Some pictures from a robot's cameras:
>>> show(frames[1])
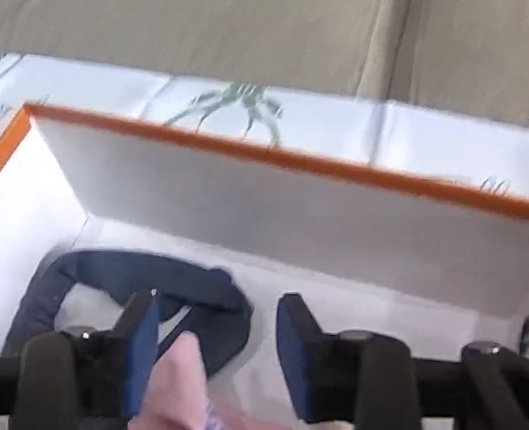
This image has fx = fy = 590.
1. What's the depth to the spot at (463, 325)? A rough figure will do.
32 centimetres
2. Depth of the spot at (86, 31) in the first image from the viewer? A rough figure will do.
52 centimetres
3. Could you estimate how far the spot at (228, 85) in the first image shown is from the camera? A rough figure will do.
46 centimetres
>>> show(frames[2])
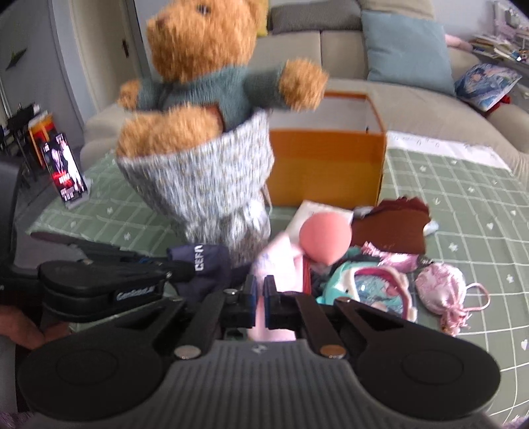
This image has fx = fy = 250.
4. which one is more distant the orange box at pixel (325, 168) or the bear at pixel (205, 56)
the orange box
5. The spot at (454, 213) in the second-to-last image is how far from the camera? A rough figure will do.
26 centimetres
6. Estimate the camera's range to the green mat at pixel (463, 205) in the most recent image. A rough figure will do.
30 centimetres
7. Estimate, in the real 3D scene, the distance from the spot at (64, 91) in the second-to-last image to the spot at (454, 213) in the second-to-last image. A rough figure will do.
35 centimetres
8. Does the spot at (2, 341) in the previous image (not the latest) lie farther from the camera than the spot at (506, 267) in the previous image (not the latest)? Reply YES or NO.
YES
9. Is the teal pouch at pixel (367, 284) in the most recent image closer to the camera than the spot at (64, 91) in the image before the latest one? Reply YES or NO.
YES
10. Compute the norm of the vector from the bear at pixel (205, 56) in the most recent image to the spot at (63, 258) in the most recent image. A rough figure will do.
18 centimetres
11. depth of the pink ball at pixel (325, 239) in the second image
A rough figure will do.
23 centimetres
